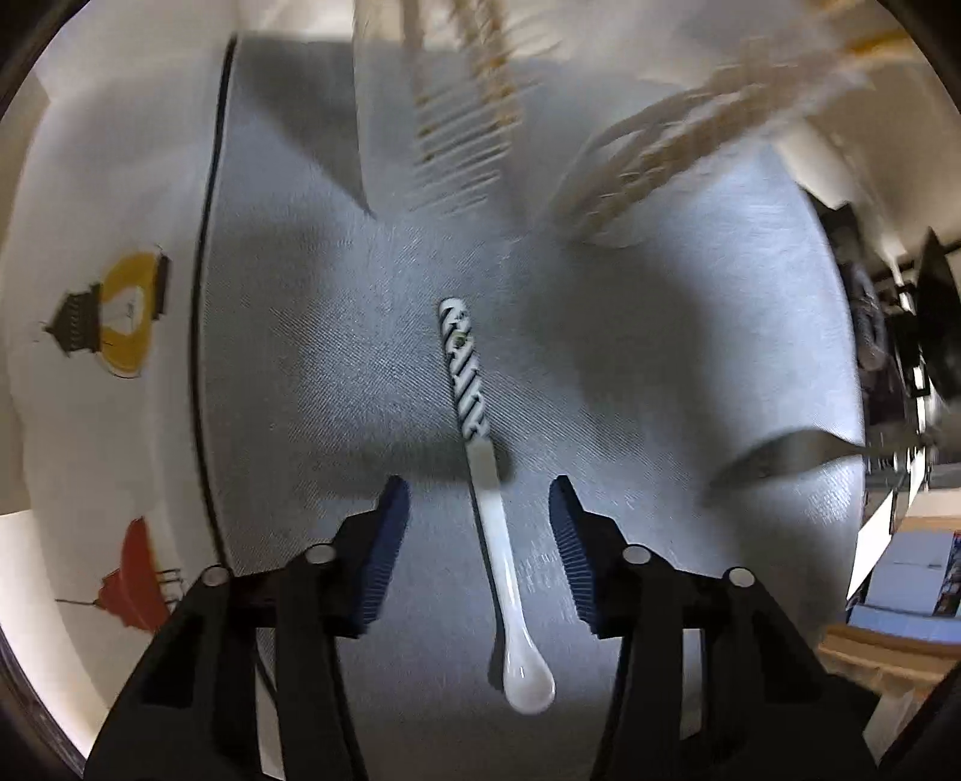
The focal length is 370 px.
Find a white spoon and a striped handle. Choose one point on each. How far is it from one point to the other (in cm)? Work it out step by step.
White spoon: at (528, 682), depth ≈ 12.9 cm
Striped handle: at (455, 324), depth ≈ 14.6 cm
Offset in the image plane ≈ 16.2 cm
Depth offset = 14.6 - 12.9 = 1.7 cm
Straight-line distance = √(offset in the image plane² + depth offset²) = √(16.2² + 1.7²) = 16.3 cm
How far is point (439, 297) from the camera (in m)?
0.147
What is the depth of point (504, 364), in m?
0.148
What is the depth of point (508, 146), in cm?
9.9
